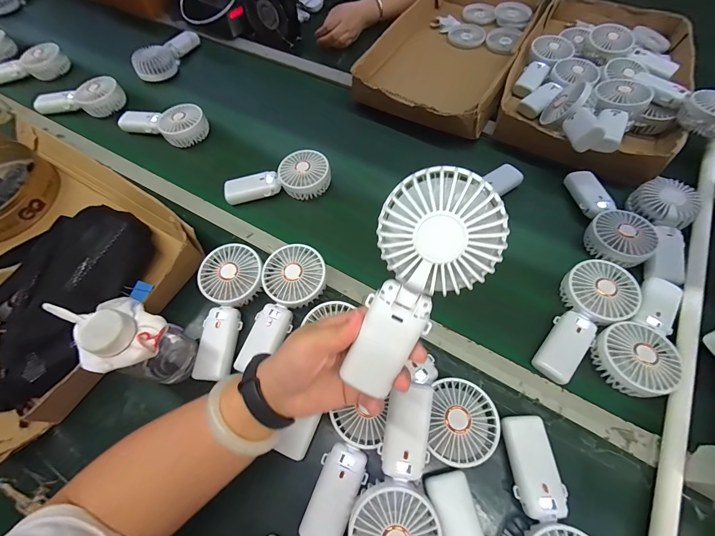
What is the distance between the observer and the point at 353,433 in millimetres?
355

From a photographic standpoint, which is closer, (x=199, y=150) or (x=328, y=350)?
(x=328, y=350)

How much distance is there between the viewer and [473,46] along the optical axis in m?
0.77

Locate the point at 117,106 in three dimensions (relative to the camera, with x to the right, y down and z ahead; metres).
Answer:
(-0.514, -0.347, 0.695)

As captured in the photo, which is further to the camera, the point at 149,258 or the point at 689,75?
the point at 689,75

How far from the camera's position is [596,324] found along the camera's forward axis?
17.07 inches

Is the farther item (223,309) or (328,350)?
(223,309)

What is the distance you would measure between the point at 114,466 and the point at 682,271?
71.1 cm

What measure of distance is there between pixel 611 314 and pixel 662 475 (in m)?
0.18

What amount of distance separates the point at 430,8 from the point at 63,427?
43.29 inches

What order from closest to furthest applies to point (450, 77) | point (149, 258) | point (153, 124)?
point (149, 258) < point (153, 124) < point (450, 77)

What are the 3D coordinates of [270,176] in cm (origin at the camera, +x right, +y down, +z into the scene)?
(-15.1, -15.8, 56.3)

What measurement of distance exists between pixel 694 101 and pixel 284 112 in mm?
826

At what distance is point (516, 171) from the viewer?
552 millimetres

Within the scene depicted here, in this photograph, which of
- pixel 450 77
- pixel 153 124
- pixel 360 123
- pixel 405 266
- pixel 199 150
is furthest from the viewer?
pixel 360 123

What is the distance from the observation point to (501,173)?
554mm

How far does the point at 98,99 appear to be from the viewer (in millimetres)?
671

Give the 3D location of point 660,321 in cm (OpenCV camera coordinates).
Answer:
(39.3, 6.9, 42.1)

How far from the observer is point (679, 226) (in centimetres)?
49.3

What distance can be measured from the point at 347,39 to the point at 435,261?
0.77 metres

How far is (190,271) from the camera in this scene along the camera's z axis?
0.48 meters

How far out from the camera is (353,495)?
338 mm

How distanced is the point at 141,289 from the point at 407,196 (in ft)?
1.47
